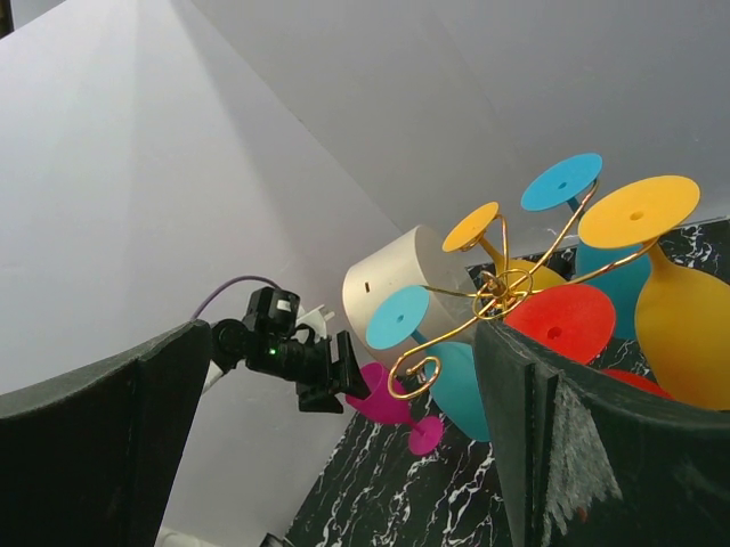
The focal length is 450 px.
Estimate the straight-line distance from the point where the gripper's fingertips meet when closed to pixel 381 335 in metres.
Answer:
0.28

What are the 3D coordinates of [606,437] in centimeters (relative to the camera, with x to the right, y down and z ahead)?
(3.9, 2.6, 7.2)

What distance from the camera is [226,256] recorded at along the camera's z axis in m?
0.90

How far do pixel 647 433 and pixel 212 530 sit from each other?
946 mm

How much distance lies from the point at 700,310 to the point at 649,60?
46.0cm

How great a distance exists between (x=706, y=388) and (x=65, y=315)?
85.2cm

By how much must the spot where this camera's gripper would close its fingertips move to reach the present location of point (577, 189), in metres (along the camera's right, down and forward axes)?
(0.182, -0.089, 0.217)

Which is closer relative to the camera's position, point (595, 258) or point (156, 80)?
point (595, 258)

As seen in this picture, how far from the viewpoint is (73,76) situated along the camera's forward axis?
2.542 feet

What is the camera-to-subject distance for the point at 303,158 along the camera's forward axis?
3.370ft

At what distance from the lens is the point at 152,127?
0.84m

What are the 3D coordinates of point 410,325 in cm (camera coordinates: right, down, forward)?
(3.9, 4.3, 40.2)

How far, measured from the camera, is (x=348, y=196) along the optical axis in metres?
1.08

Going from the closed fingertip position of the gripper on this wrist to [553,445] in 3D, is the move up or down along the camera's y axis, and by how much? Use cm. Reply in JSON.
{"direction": "down", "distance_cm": 1.7}

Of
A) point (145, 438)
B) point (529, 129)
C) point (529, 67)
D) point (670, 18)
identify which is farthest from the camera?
point (529, 129)

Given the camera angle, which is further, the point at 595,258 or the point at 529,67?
the point at 529,67

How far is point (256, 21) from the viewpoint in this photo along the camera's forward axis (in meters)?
0.90

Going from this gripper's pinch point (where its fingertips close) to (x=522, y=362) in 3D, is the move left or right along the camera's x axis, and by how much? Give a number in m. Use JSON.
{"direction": "right", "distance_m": 0.045}

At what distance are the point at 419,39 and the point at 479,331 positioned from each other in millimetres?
746

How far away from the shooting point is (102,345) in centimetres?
75.9

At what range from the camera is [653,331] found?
1.094 feet

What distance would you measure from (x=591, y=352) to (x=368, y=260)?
62.2 cm

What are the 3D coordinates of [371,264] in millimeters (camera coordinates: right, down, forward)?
(10, -23, 820)

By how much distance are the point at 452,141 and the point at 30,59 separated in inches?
29.47

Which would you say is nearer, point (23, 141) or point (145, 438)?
point (145, 438)

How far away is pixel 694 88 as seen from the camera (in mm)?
599

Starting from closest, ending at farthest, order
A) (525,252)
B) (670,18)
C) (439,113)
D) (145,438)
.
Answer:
(145,438), (670,18), (439,113), (525,252)
